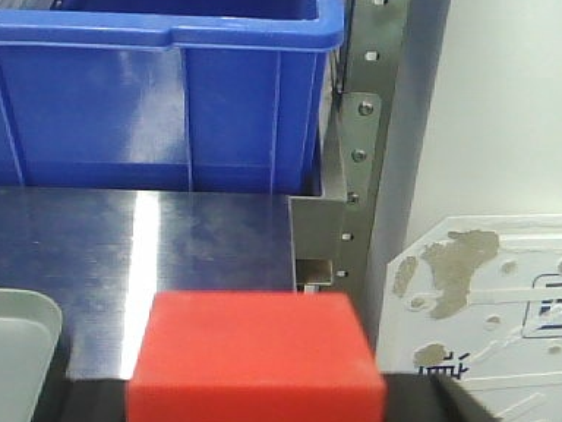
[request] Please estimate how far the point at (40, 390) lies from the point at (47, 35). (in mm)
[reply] 232mm
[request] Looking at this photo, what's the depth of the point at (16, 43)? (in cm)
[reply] 47.4cm
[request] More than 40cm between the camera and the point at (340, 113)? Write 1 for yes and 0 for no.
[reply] 1
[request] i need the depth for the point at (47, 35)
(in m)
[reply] 0.472m
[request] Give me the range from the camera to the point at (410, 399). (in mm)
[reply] 99mm
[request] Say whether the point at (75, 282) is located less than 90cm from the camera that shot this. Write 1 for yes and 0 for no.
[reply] 1
